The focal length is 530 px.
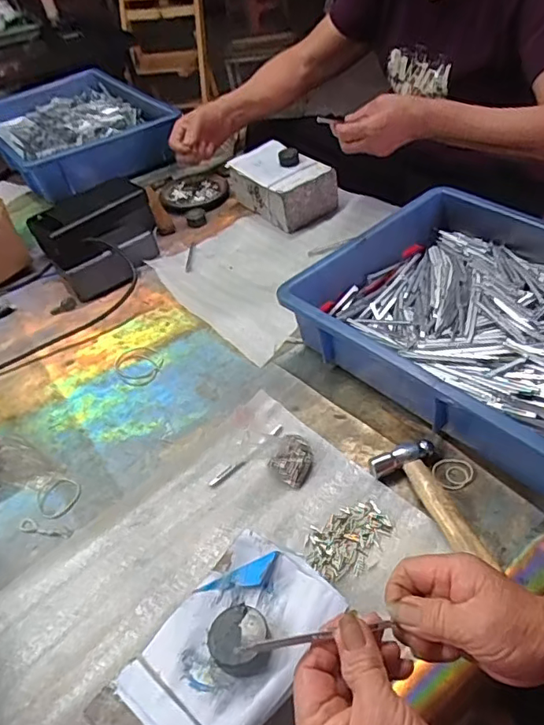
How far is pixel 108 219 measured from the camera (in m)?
0.761

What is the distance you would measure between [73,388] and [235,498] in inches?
9.82

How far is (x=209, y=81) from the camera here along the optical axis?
237.3cm

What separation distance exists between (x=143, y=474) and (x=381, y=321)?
29.5 cm

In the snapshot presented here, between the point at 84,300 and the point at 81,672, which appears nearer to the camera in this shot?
the point at 81,672

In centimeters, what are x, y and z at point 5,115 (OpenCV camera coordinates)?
(-50.7, -47.3, 114.0)

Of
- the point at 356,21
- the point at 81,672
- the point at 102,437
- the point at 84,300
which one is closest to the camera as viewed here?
the point at 81,672

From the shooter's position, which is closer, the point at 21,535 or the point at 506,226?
the point at 21,535

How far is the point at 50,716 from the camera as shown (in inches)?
14.44

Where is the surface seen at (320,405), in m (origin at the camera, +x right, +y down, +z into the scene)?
(0.052, 0.046, 0.546)

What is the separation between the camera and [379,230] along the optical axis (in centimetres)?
63.0

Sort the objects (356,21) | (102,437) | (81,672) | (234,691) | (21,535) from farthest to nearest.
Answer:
(356,21) → (102,437) → (21,535) → (81,672) → (234,691)

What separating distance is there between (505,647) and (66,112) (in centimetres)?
118.7

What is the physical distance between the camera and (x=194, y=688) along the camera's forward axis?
33.4cm

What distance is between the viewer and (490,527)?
417mm

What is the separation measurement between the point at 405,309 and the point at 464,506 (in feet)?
0.814

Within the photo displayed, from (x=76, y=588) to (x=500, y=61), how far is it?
2.697ft

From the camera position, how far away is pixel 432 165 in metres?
0.934

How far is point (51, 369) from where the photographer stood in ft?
2.124

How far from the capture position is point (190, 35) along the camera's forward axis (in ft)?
7.167

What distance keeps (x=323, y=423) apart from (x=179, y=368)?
187mm

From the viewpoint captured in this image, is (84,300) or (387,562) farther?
(84,300)

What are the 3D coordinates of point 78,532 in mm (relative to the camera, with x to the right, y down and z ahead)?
(-163, 148, 471)
